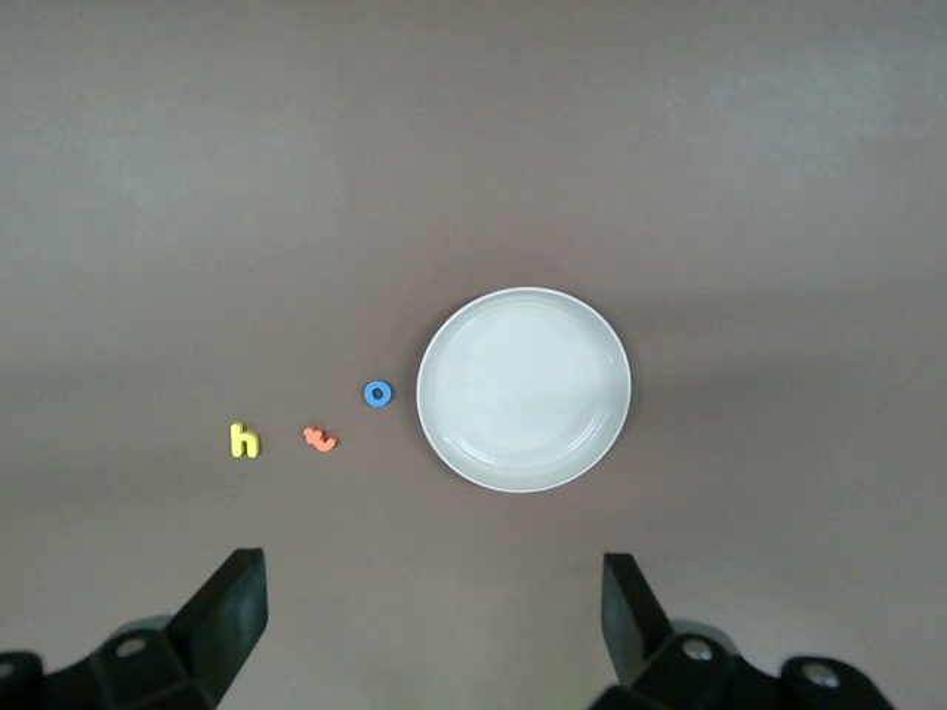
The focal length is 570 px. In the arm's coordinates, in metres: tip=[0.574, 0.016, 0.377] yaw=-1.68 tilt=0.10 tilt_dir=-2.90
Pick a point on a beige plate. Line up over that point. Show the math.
Beige plate: pixel (524, 388)
Going straight down, the gripper lands at: (446, 337)
Offset right in the picture ≈ 0.073 m
Offset up in the picture ≈ -0.052 m
Picture right, in the arm's axes = (cos(yaw), sin(yaw)) = (cos(-1.68), sin(-1.68)) = (-0.109, -0.994)
Picture up, in the arm's axes = (-sin(yaw), cos(yaw)) = (0.994, -0.109)
Move = offset right × picture right + offset up × picture up = 0.073 × (-0.109, -0.994) + (-0.052) × (0.994, -0.109) = (-0.060, -0.067) m
New position = tip + move = (0.574, 0.016) + (-0.060, -0.067) = (0.514, -0.051) m
Distance to move = √((-0.060)² + (-0.067)²) = 0.090 m
Already lined up (within 0.02 m)? 0.090 ≥ 0.02, so no
